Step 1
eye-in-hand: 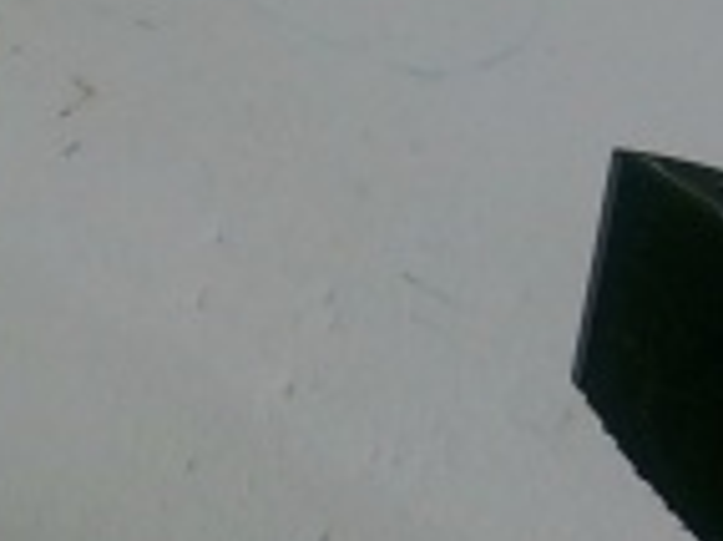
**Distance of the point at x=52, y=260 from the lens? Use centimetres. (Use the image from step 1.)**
23.4

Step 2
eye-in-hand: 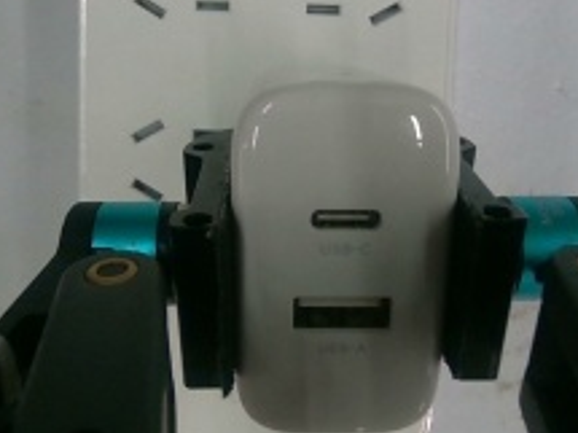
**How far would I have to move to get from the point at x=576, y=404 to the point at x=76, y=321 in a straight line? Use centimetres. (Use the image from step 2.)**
6.2

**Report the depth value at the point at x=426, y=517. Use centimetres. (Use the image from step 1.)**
21.8

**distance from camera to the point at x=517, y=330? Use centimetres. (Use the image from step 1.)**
25.3

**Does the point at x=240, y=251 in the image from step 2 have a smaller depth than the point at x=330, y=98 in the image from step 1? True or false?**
True

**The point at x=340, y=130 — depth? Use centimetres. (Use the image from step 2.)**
8.8

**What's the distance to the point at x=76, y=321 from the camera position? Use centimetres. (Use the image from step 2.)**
6.7

